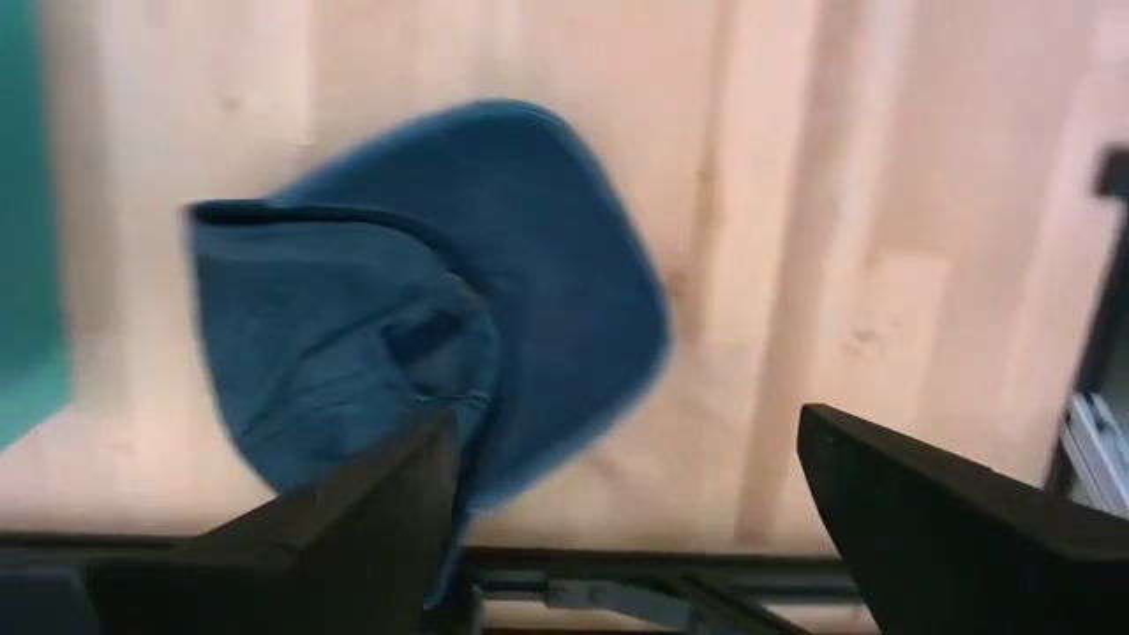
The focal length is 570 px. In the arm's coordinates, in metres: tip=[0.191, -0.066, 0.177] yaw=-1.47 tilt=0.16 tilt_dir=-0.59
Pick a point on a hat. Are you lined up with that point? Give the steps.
Hat: pixel (433, 381)
Going straight down, the gripper lands at: (554, 282)
Gap right in the picture ≈ -0.061 m
Gap up in the picture ≈ -0.047 m
Picture right, in the arm's axes = (cos(yaw), sin(yaw)) = (cos(-1.47), sin(-1.47)) = (0.101, -0.995)
Picture up, in the arm's axes = (-sin(yaw), cos(yaw)) = (0.995, 0.101)
Move = gap right × picture right + gap up × picture up = -0.061 × (0.101, -0.995) + (-0.047) × (0.995, 0.101) = (-0.053, 0.056) m
New position = tip + move = (0.191, -0.066) + (-0.053, 0.056) = (0.138, -0.010) m
Distance to move = √((-0.053)² + 0.056²) = 0.077 m
Lined up (within 0.02 m)? 0.077 ≥ 0.02, so no
